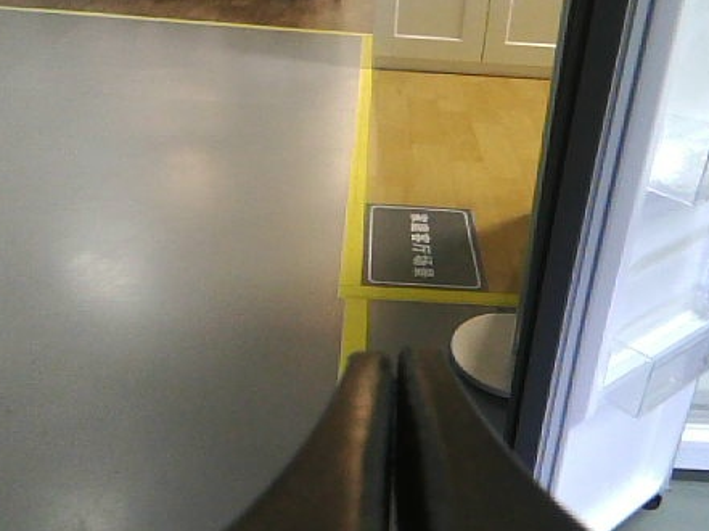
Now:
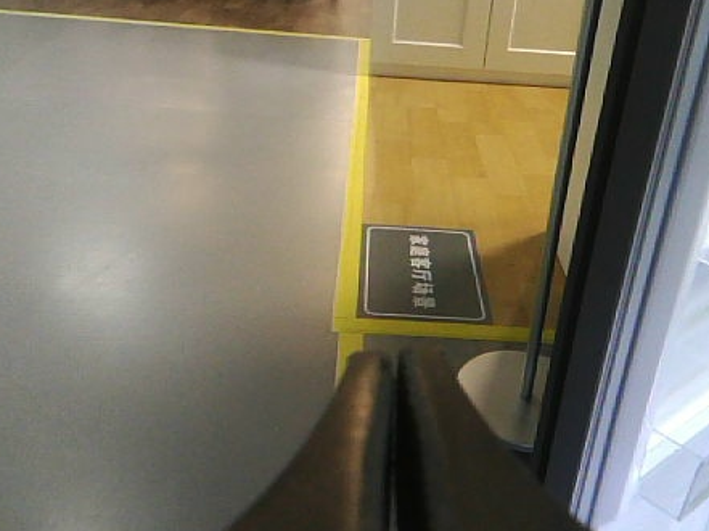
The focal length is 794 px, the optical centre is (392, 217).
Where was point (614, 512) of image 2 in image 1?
[583, 415]
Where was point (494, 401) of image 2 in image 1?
[487, 358]
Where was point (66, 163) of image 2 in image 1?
[85, 148]
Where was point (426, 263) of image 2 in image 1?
[426, 238]
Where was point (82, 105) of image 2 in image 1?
[98, 96]
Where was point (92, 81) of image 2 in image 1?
[106, 73]
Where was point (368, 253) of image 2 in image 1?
[372, 229]
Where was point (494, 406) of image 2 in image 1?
[487, 361]
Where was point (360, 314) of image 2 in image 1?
[365, 282]
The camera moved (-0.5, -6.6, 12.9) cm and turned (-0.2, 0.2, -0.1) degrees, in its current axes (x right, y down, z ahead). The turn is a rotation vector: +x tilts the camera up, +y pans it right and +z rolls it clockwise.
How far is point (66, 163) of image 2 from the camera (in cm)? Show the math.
In image 1: (85, 148)
Lens distortion: small
Without the rotation = (85, 148) rotated by (0.2, -0.2, 0.1) degrees = (82, 145)
Shift in y = 145 − 163 = -18 px
Pixels from centre = 145 − 217 = -72 px
Depth = (focal length × move down − pixels from centre × move ahead) ÷ shift = (794 × (-6.6) − (-72) × 12.9) ÷ (-18) = (-5240.4 − (-928.8)) ÷ (-18) = -4311.6 ÷ (-18) = 239.5 cm
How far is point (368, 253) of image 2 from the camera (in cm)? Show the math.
In image 1: (372, 229)
Lens distortion: small
Without the rotation = (372, 229) rotated by (0.2, -0.2, 0.1) degrees = (369, 226)
Shift in y = 226 − 253 = -27 px
Pixels from centre = 226 − 217 = 9 px
Depth = (focal length × move down − pixels from centre × move ahead) ÷ shift = (794 × (-6.6) − 9 × 12.9) ÷ (-27) = (-5240.4 − 116.1) ÷ (-27) = -5356.5 ÷ (-27) = 198.4 cm
